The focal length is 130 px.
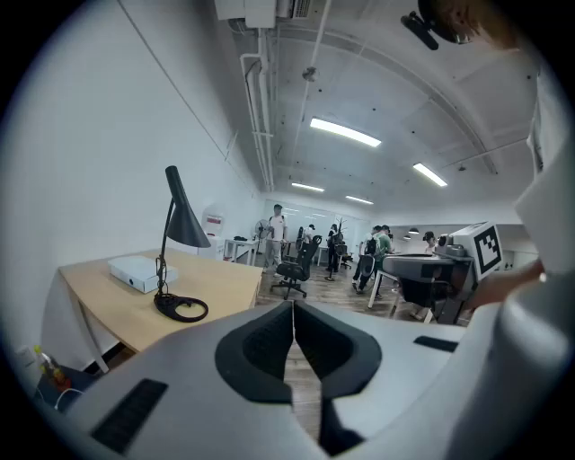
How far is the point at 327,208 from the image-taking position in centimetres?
477.2

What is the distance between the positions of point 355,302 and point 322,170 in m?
4.186

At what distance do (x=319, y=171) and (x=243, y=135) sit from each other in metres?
3.038

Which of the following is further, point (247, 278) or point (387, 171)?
point (387, 171)

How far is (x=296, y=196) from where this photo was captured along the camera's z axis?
15.585 feet

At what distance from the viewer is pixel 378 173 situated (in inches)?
149.58

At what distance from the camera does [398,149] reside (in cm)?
246.0

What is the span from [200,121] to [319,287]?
3.473 m

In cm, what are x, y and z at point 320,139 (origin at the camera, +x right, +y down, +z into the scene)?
(79.1, -234.7, 302.0)

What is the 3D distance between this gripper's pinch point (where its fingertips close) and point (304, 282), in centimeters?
313.1

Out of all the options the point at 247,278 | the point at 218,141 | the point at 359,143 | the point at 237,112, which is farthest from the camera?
the point at 359,143

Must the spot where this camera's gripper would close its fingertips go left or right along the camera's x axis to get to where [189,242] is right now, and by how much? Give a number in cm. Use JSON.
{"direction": "left", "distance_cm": 31.3}

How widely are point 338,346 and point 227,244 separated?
2792 millimetres

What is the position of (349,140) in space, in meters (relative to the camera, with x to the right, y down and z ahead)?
(1.464, -2.235, 2.796)

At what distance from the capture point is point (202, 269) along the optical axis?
0.821 m

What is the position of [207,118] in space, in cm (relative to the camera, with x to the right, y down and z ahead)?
(-95.0, -133.1, 116.6)

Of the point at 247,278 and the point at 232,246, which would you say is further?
the point at 232,246

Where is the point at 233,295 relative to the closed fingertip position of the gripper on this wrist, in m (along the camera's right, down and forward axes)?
(-0.293, 0.270, 0.513)

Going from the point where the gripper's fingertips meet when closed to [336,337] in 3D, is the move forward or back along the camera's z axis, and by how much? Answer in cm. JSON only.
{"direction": "back", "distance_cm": 4.7}

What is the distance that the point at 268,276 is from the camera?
296.5 cm

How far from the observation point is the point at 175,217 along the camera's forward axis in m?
0.348

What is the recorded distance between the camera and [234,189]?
2.629 m

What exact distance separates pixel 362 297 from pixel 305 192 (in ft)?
12.257

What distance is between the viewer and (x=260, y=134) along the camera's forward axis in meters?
2.042

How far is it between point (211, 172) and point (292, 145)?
276.6 cm

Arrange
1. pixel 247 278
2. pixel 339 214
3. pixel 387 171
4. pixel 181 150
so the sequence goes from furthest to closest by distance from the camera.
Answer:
pixel 339 214
pixel 387 171
pixel 181 150
pixel 247 278

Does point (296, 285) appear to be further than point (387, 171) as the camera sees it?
No
